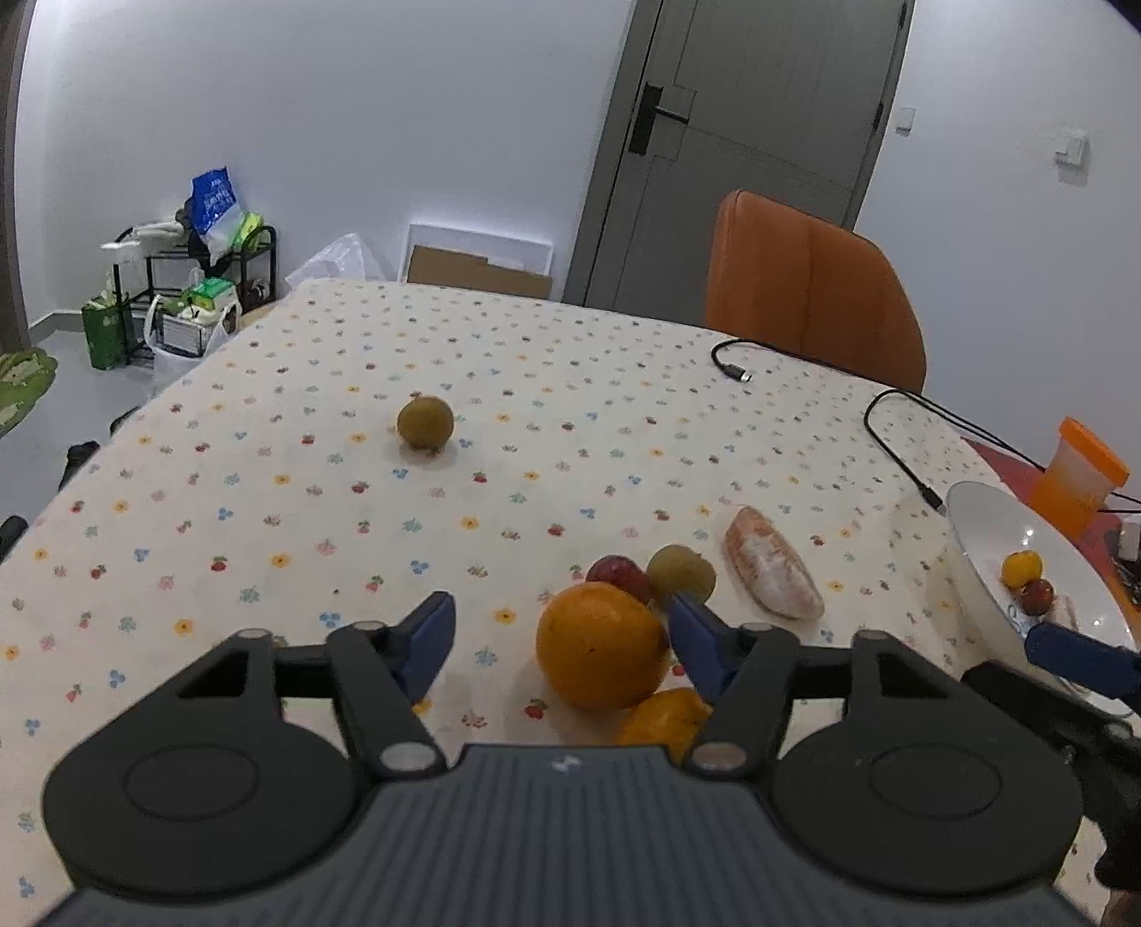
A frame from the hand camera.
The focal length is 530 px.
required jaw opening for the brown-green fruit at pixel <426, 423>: 2.8 cm
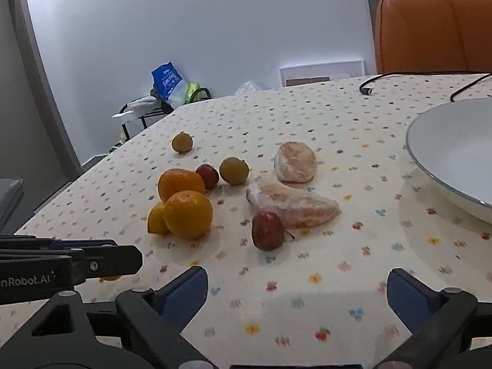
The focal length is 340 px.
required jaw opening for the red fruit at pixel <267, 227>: 2.2 cm
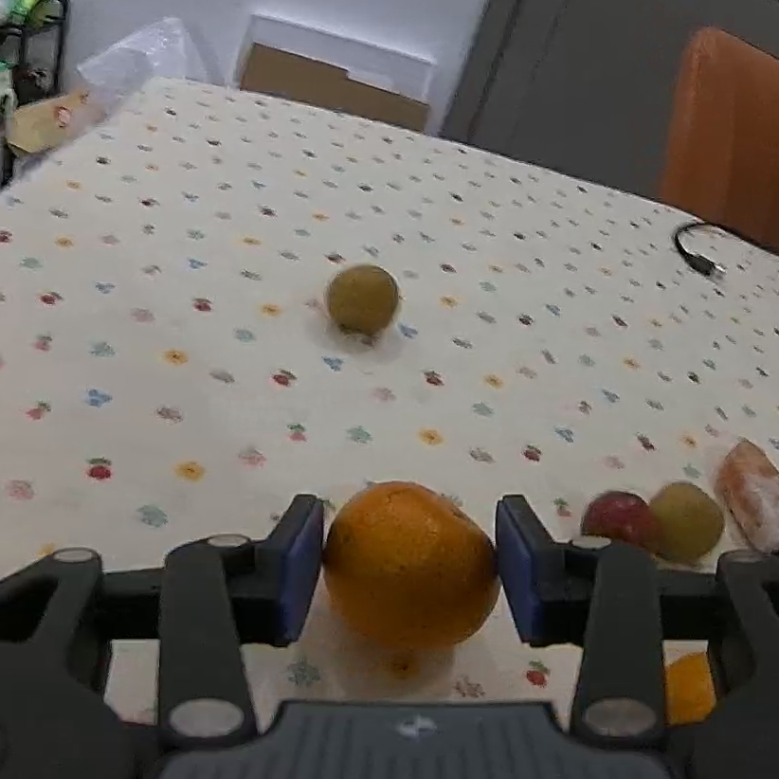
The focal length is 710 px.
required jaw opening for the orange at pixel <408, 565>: 3.7 cm
